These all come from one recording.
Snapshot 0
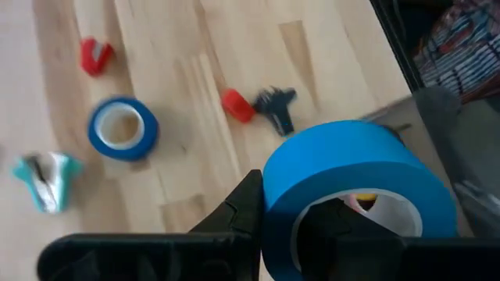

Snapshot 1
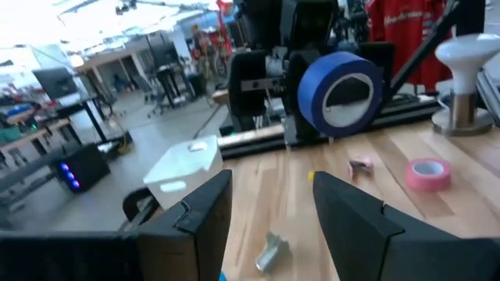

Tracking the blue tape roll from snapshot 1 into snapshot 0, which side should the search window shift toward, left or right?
left
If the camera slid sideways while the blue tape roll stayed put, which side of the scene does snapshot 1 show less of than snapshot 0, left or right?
right
